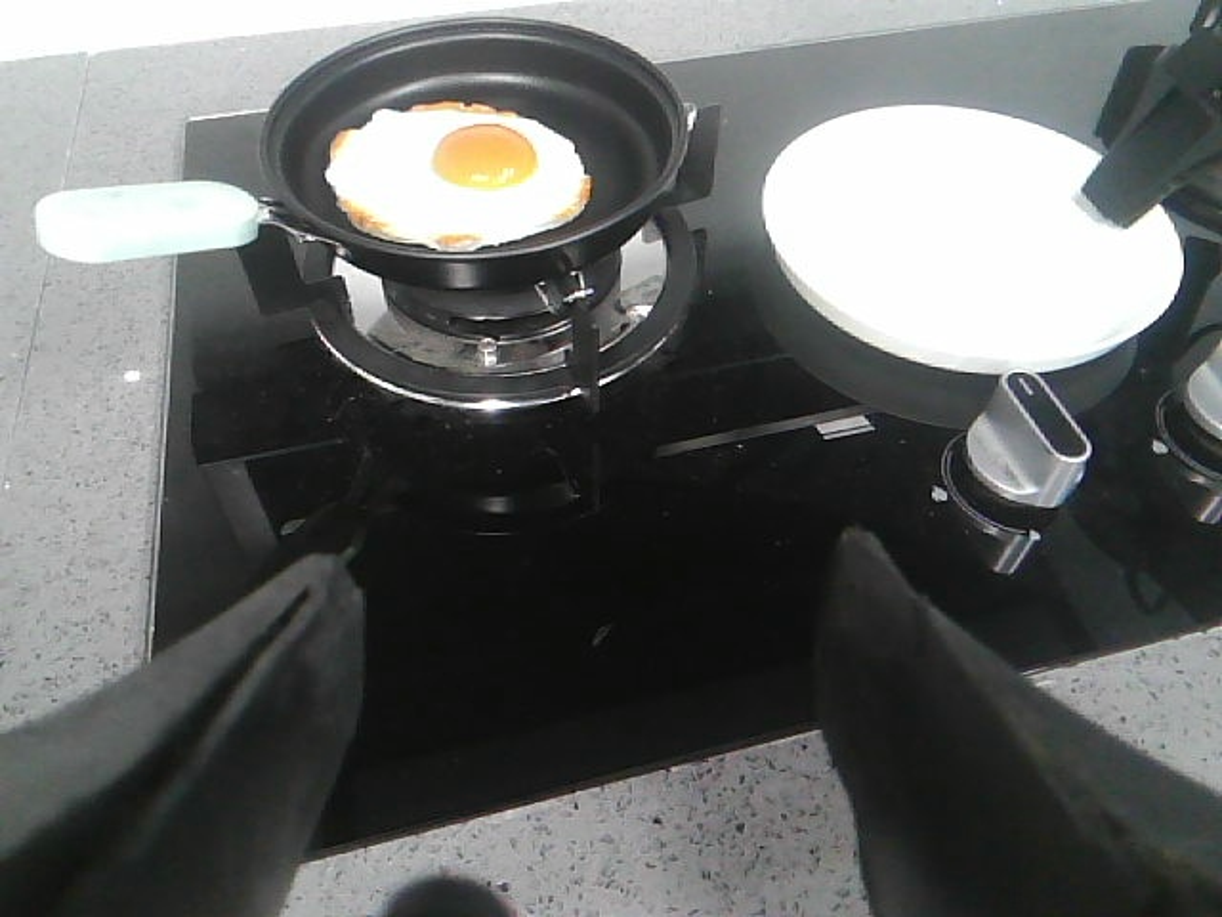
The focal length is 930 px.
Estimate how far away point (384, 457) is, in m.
0.366
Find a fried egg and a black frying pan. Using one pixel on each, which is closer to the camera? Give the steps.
Fried egg: pixel (447, 176), depth ≈ 36.5 cm
Black frying pan: pixel (566, 77), depth ≈ 41.7 cm
Comparison: 36.5 < 41.7
Closer to the camera: fried egg
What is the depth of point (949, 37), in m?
0.596
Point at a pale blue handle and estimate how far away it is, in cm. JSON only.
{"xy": [172, 218], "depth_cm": 29.1}
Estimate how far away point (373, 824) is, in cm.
27.6
